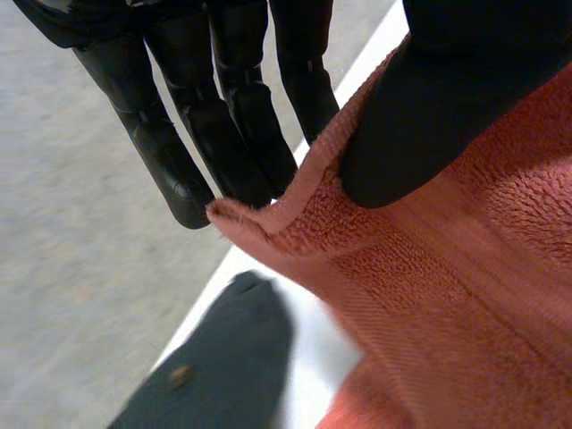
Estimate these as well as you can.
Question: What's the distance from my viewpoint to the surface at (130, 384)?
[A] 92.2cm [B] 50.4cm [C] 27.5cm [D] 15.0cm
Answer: [B]

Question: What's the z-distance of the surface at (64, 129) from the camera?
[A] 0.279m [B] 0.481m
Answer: [B]

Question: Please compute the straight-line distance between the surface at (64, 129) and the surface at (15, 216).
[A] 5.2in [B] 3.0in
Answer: [A]

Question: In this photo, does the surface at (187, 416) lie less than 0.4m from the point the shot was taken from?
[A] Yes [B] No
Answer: [A]

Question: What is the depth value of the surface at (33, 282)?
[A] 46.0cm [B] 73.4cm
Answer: [A]

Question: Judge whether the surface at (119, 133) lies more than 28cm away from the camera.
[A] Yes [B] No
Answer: [A]

